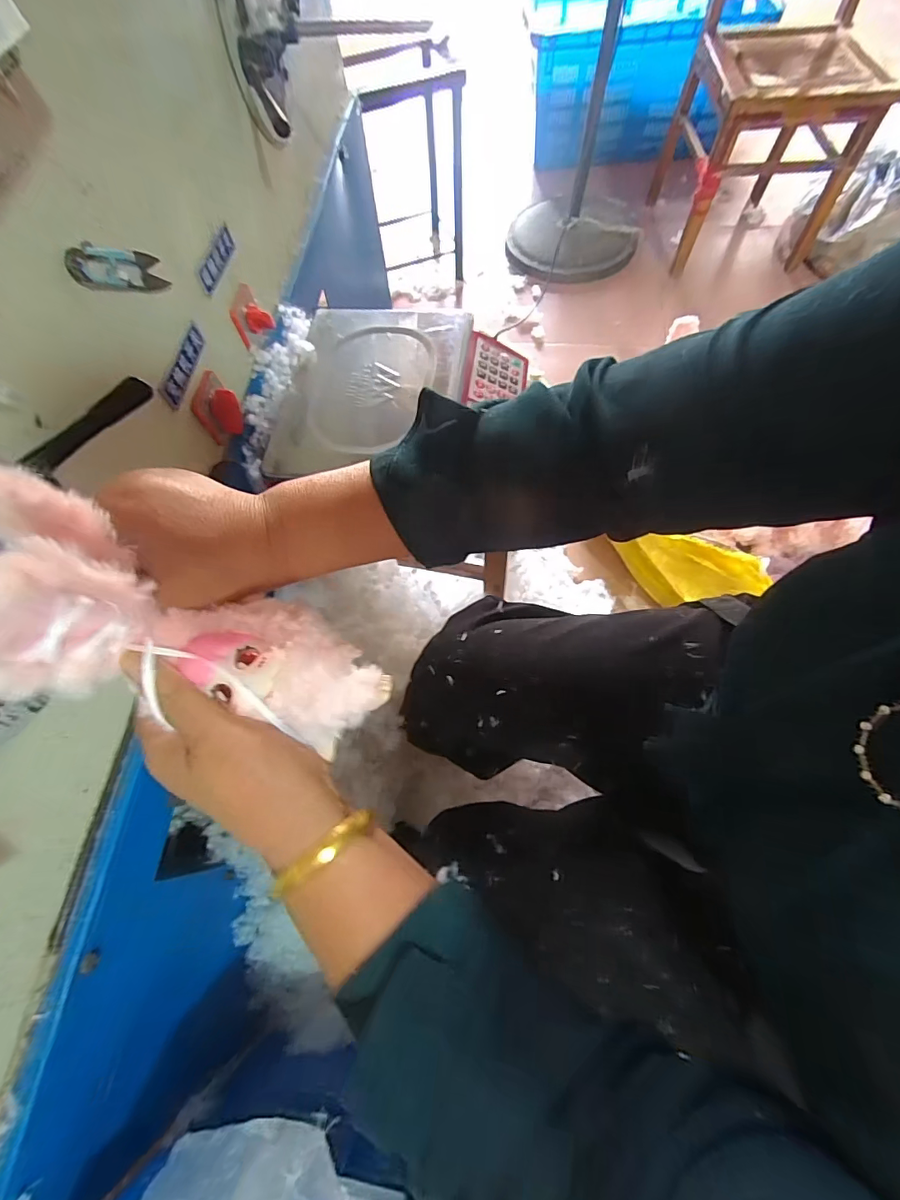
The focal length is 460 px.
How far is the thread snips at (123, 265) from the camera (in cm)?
39.2
